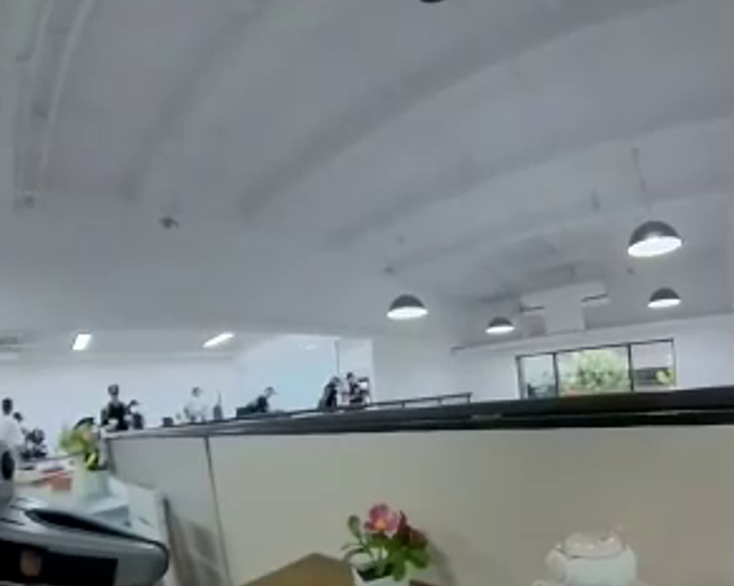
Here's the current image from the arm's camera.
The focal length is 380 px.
Q: Please report the distance between the lens and the spot at pixel (544, 451).
1) 76.9cm
2) 10.5cm
3) 39.6cm
4) 20.4cm
A: 3
Q: Tell me by how much the spot at pixel (599, 275) is farther from the camera than the spot at pixel (634, 529).
1) 942.5cm
2) 482.2cm
3) 246.7cm
A: 2
Q: Checking: how far is the spot at pixel (496, 582) from my camera right now?
1) 27.7cm
2) 19.5cm
3) 39.3cm
A: 3
